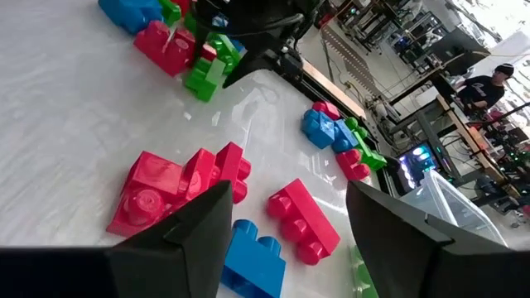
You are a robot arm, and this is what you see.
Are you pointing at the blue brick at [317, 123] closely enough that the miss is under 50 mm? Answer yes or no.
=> No.
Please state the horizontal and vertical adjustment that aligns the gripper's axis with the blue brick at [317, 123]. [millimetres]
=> The sideways and vertical offset from the gripper's axis to the blue brick at [317, 123] is 87 mm right and 71 mm down.
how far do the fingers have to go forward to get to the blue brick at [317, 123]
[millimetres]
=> 384 mm along the approach axis.
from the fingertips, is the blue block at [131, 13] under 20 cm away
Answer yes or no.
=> No.
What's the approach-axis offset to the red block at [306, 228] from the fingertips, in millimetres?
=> Looks like 170 mm.
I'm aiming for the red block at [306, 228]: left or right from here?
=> Right.
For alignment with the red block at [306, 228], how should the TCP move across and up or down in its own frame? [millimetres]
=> The in-plane displacement from the gripper axis to the red block at [306, 228] amounts to 40 mm right and 141 mm down.
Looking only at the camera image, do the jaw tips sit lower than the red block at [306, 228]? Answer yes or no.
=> No.
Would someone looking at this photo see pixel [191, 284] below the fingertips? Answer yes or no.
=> Yes.
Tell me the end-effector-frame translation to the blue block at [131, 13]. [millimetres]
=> Move the gripper 176 mm left, 99 mm up and 275 mm forward.
